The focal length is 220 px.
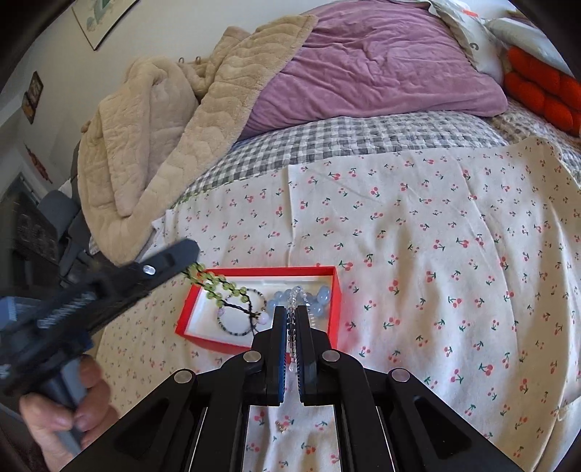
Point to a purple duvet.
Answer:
(370, 69)

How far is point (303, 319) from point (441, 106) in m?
0.592

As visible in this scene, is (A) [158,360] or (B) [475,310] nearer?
(B) [475,310]

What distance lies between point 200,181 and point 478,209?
1.835ft

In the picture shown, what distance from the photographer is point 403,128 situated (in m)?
0.351

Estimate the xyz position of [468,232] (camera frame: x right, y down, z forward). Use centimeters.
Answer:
(22.4, -2.9, 21.8)

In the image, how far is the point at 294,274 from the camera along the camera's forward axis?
244mm

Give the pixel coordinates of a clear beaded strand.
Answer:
[291,316]

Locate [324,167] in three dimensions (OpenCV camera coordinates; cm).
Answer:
(5.4, -14.2, 34.0)

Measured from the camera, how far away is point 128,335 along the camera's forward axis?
0.358 metres

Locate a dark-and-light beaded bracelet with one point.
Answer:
(236, 321)

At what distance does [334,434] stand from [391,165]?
0.366 meters

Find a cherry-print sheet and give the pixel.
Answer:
(436, 225)

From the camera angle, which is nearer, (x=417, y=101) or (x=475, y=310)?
(x=475, y=310)

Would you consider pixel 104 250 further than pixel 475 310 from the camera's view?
Yes

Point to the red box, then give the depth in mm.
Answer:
(336, 291), 224 mm

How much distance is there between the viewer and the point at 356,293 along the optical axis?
0.251 m

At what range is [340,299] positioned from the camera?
24.6 cm

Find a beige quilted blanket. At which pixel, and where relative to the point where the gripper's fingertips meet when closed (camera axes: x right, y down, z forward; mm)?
(153,138), offset (-475, -436, 452)

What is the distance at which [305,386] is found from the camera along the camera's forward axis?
0.069 m

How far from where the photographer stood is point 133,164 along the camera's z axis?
53.9cm

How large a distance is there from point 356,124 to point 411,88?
7.79 inches

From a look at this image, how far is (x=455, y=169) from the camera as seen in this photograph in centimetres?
26.1
